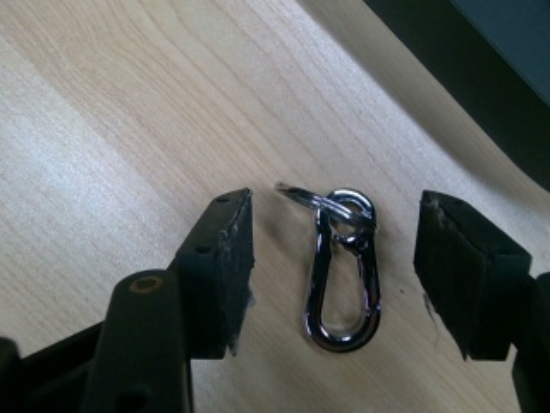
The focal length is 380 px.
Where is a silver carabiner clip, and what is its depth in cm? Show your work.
Pixel: (342, 341)
Endpoints: (324, 196), (356, 347)
Apparent size = √((356 − 324)² + (347 − 196)²) = 154 px
Actual size ≈ 4.7 cm
Depth = focal length × actual size / apparent size = 380 × 4.7 / 154 = 11.6 cm
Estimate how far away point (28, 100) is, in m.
0.110
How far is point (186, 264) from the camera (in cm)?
6.8
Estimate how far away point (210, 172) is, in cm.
11.4
